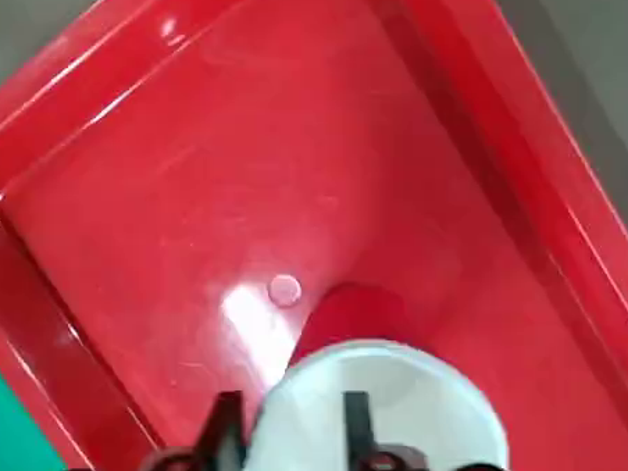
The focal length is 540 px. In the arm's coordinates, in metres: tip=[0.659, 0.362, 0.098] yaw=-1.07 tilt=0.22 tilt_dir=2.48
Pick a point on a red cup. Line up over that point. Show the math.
Red cup: pixel (435, 411)
Where the gripper would land: (296, 414)
Offset right in the image: about 0.039 m
Offset up in the image: about 0.013 m
Image right, in the arm's axes = (cos(yaw), sin(yaw)) = (cos(-1.07), sin(-1.07)) = (0.480, -0.877)
Image up, in the arm's axes = (-sin(yaw), cos(yaw)) = (0.877, 0.480)
Move = offset right * image right + offset up * image up = 0.039 * (0.480, -0.877) + 0.013 * (0.877, 0.480) = (0.030, -0.028) m
Goal = tip + move = (0.659, 0.362) + (0.030, -0.028) = (0.689, 0.334) m
Length of the move = sqrt(0.030^2 + (-0.028)^2) = 0.041 m
Lined up already (within 0.02 m)? 0.041 >= 0.02, so no
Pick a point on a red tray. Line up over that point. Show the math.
Red tray: pixel (225, 167)
Where the gripper would land: (296, 414)
Offset right in the image: about -0.052 m
Offset up in the image: about 0.064 m
Image right, in the arm's axes = (cos(yaw), sin(yaw)) = (cos(-1.07), sin(-1.07)) = (0.480, -0.877)
Image up, in the arm's axes = (-sin(yaw), cos(yaw)) = (0.877, 0.480)
Move = offset right * image right + offset up * image up = -0.052 * (0.480, -0.877) + 0.064 * (0.877, 0.480) = (0.031, 0.076) m
Goal = tip + move = (0.659, 0.362) + (0.031, 0.076) = (0.690, 0.438) m
Length of the move = sqrt(0.031^2 + 0.076^2) = 0.082 m
Lined up already (within 0.02 m)? 0.082 >= 0.02, so no
